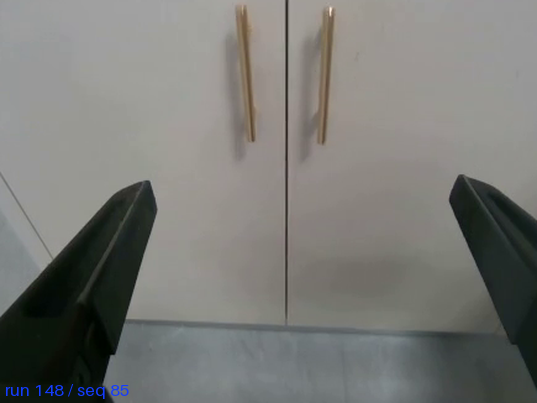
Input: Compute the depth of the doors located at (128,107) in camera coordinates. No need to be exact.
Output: Looks like 45 centimetres.
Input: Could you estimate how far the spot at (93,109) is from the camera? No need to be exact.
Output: About 45 centimetres.
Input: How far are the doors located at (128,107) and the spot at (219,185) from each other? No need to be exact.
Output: approx 14 centimetres
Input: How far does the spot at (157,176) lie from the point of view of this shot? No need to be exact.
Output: Roughly 51 centimetres from the viewpoint.
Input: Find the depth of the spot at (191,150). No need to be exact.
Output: I'd estimate 48 centimetres.
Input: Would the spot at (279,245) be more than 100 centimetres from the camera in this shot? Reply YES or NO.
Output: NO
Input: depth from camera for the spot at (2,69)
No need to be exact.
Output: Somewhere near 43 centimetres.
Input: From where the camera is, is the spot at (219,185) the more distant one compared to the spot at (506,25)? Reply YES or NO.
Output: YES
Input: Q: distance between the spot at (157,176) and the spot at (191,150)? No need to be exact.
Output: The distance is about 6 centimetres.
